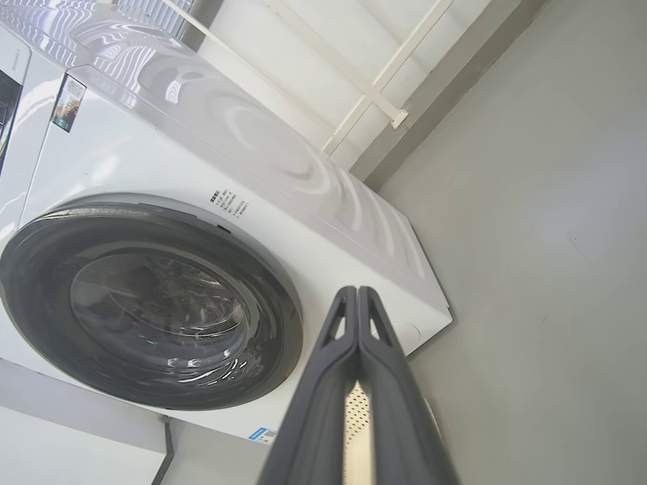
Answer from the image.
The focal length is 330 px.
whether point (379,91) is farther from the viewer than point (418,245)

Yes

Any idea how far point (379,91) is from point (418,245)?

63 cm

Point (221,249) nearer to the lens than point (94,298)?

Yes

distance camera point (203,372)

65 cm

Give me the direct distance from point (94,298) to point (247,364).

28 cm

